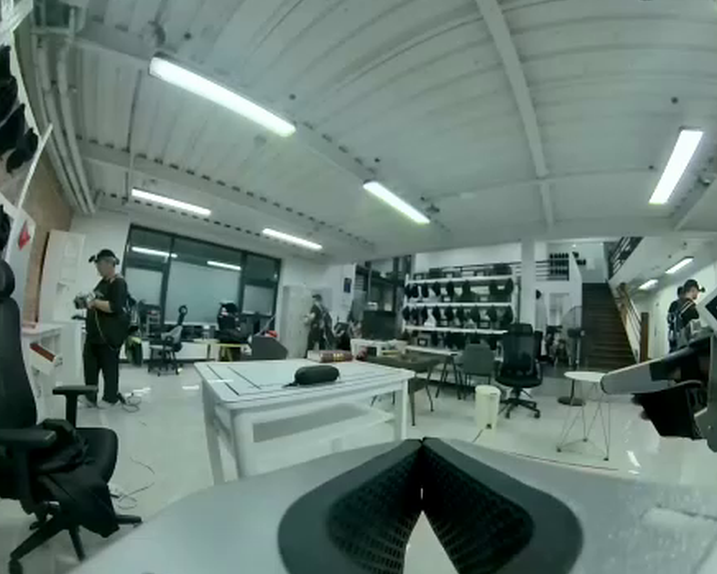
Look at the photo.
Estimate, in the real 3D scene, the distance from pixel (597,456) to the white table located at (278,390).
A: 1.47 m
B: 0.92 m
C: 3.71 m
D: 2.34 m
D

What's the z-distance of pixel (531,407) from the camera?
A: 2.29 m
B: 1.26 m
A

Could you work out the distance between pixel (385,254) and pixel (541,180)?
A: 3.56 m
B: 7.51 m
A

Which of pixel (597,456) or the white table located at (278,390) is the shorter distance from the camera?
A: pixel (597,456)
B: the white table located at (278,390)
B

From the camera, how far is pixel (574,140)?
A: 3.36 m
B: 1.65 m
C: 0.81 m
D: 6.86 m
B

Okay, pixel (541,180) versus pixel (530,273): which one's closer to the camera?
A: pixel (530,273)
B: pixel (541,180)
B

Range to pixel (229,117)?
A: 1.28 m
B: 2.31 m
B

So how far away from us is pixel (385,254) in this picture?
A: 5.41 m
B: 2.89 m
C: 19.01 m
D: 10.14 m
A

